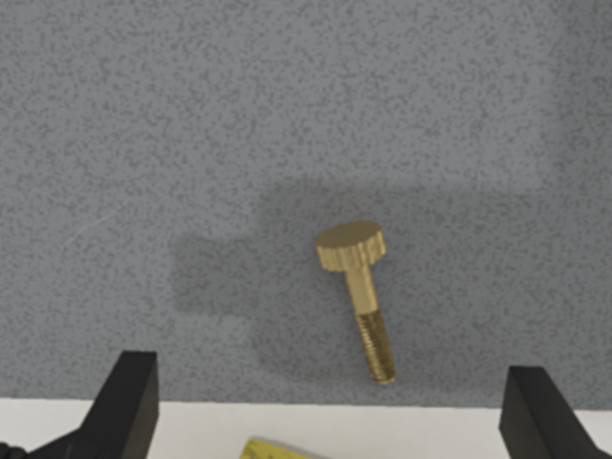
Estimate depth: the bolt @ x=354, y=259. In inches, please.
7.4 in
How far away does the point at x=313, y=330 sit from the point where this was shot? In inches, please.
8.6 in
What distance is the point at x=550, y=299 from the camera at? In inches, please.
8.4 in
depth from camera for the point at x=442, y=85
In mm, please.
190 mm
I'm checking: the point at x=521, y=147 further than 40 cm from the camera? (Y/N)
N
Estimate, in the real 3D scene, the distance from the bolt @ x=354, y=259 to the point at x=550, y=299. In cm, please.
6.6 cm
